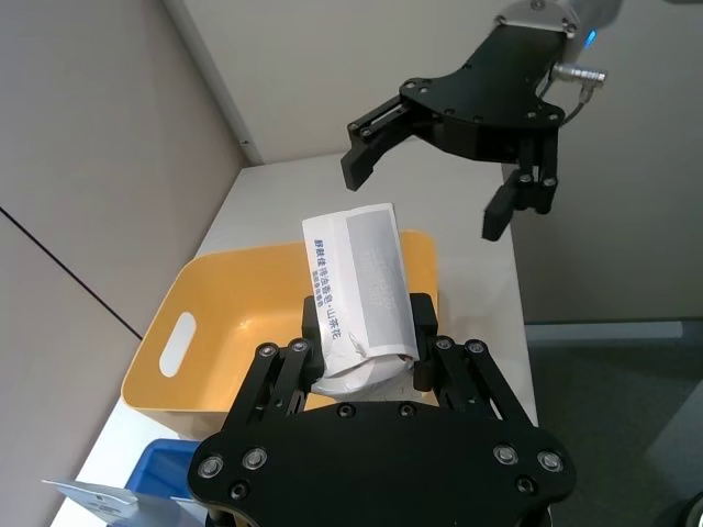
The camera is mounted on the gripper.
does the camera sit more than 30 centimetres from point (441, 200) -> Yes.
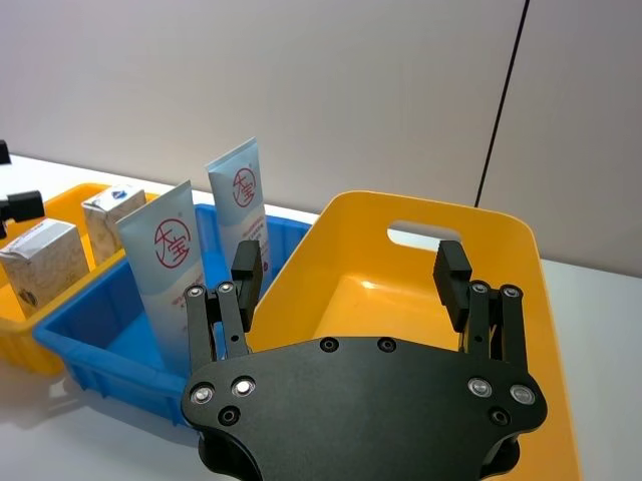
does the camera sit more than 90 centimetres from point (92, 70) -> No.
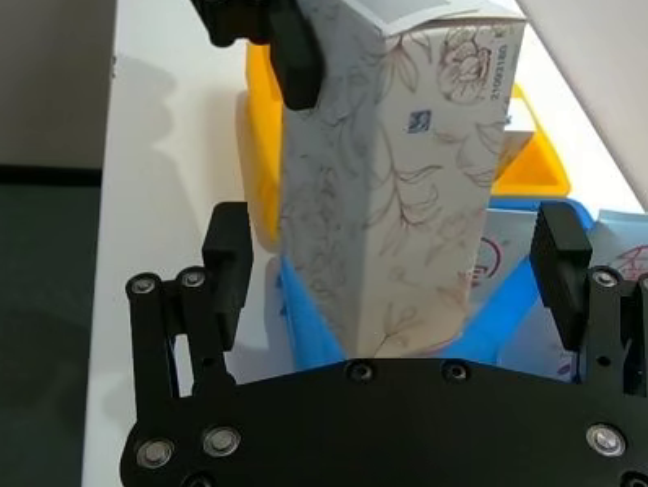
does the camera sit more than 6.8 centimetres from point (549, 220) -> Yes.
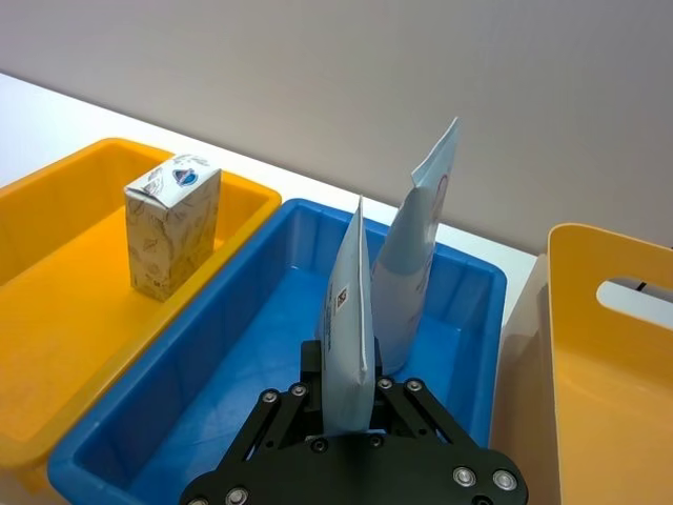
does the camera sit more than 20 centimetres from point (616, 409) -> Yes.
